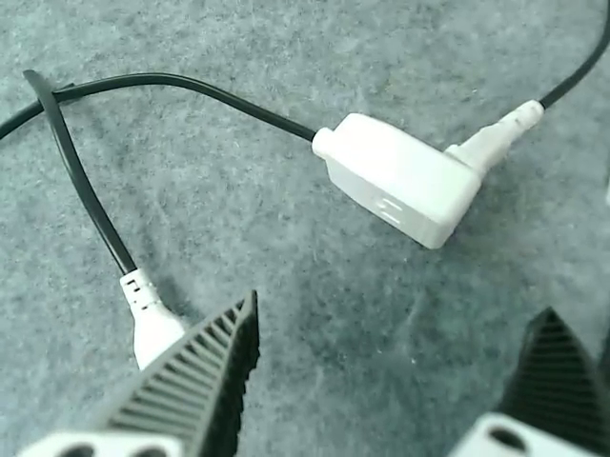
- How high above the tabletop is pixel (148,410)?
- Its height is 7.0 centimeters.
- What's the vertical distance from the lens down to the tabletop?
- It's 15.3 centimeters up.
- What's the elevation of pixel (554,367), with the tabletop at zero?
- Its height is 5.1 centimeters.
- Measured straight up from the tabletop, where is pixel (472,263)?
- Its height is 0.0 centimeters.
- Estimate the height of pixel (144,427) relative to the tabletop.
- Its height is 7.3 centimeters.
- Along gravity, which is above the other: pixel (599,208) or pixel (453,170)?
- It's pixel (453,170).
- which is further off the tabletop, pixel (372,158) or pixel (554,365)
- Pixel (554,365) is higher.
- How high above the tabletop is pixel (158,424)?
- It's 7.2 centimeters up.
